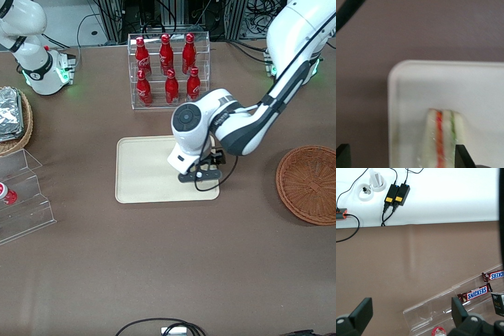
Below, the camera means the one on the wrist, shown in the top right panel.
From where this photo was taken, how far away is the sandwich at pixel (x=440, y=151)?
22.3 cm.
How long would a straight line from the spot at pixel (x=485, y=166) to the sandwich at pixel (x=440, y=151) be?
7.7 cm.
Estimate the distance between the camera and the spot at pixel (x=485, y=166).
24.7 cm.
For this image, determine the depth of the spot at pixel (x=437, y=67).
25.4 cm.
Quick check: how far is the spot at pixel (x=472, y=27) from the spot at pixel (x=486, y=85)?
8.1 cm.
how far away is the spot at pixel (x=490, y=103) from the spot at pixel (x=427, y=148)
10.8 cm.
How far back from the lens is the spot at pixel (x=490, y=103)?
25.0 cm.
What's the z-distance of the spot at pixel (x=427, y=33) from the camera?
25.1 cm.
